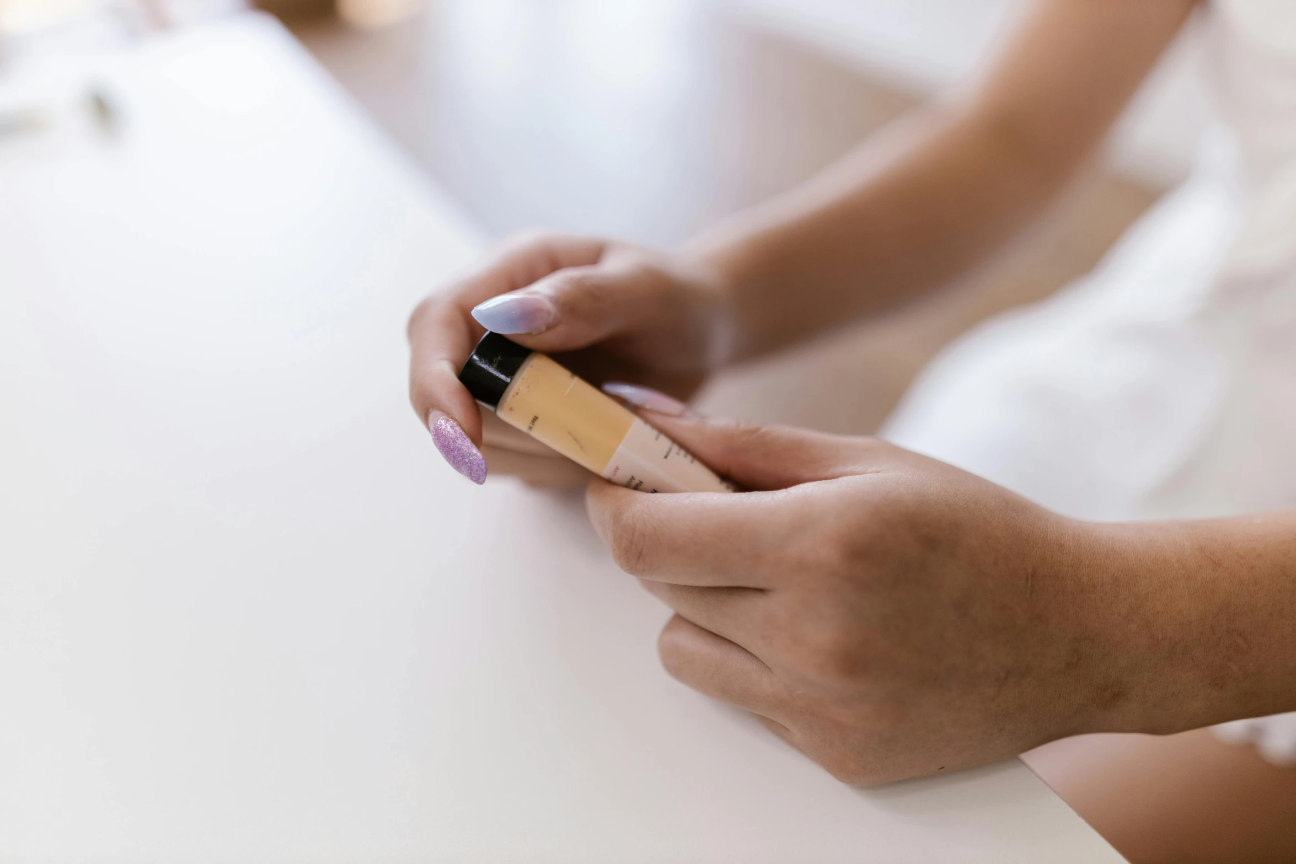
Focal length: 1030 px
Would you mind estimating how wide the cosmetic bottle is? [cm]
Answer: 1.7 cm.
